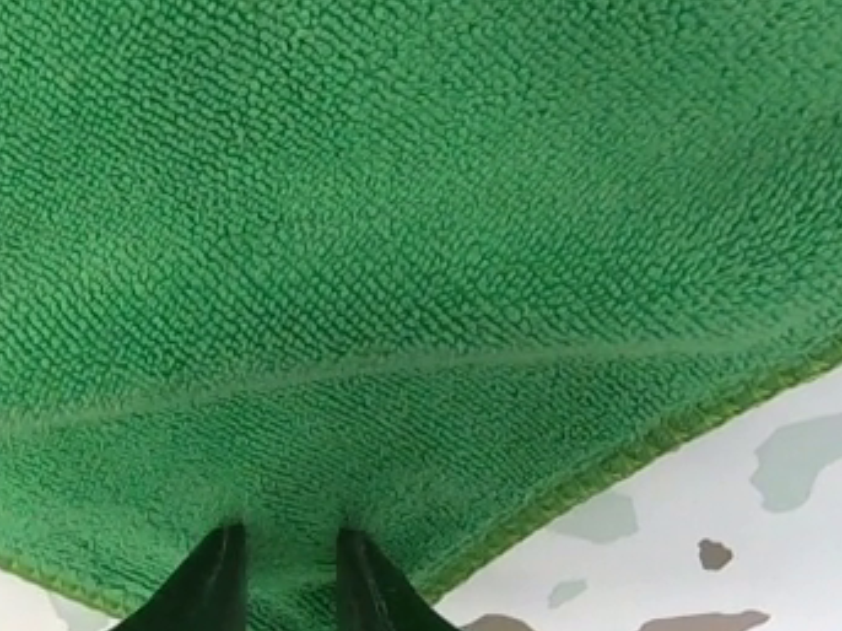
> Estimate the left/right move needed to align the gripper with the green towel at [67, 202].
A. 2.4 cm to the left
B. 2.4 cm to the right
A. 2.4 cm to the left
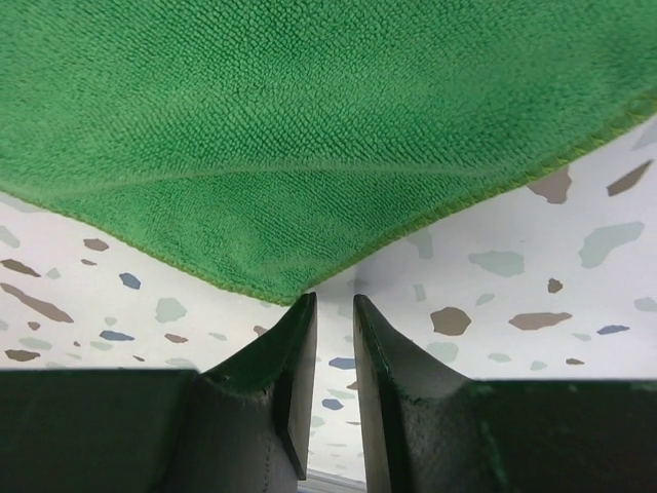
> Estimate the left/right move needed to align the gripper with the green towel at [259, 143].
1.8 cm to the left.
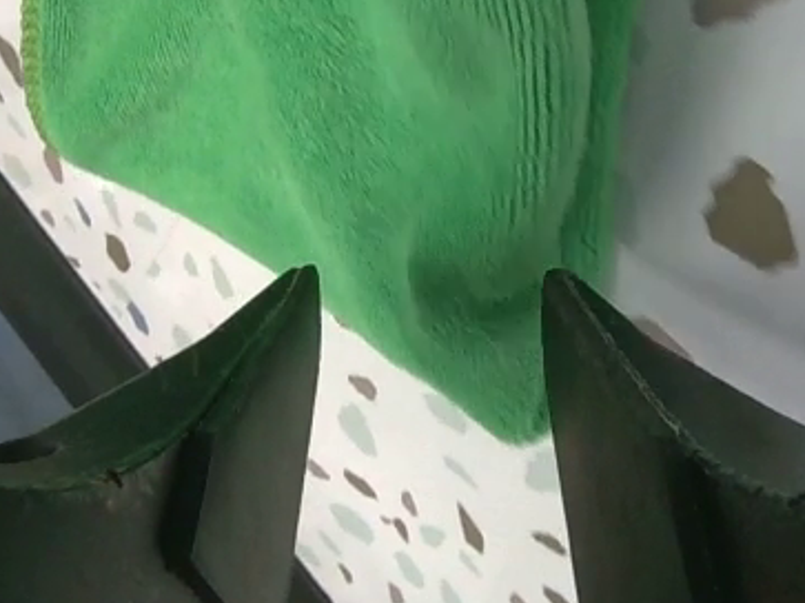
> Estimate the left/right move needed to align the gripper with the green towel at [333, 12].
1.6 cm to the left.
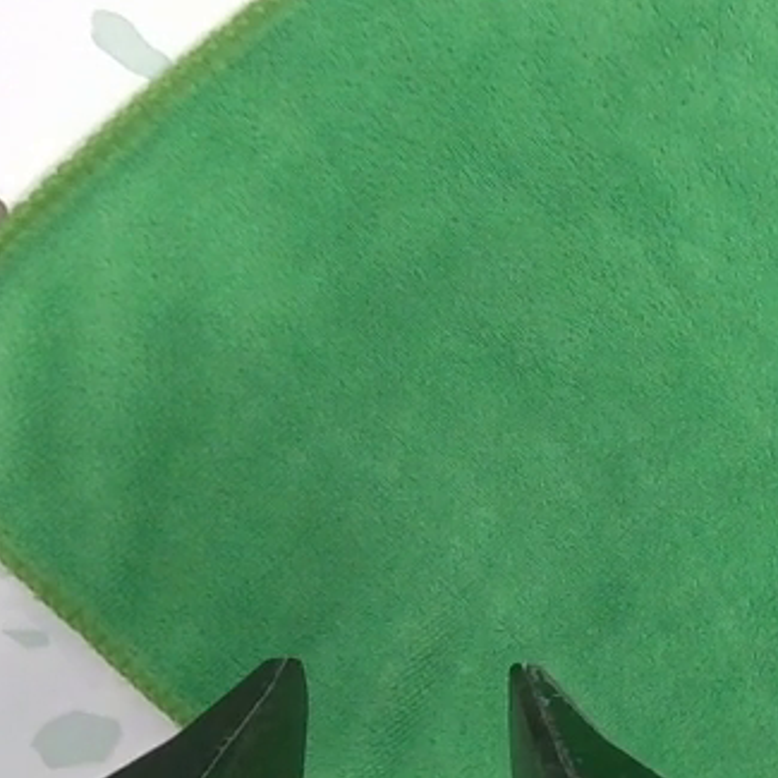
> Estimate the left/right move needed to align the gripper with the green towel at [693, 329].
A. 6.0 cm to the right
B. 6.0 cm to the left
A. 6.0 cm to the right
